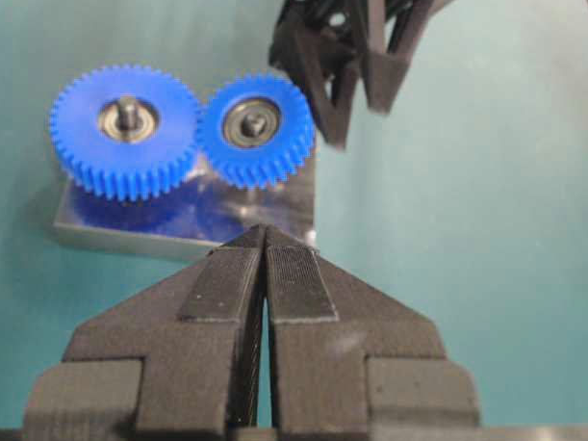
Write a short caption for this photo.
Two blue gears on a metal base
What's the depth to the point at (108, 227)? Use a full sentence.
The distance from the camera to the point at (108, 227) is 34.8cm.
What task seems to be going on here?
Assembling gears, it seems
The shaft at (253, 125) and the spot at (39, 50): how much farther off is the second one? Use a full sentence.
With the shaft at (253, 125) set to zero depth, the spot at (39, 50) sits at 11.2cm.
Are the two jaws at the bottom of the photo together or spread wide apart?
Close together
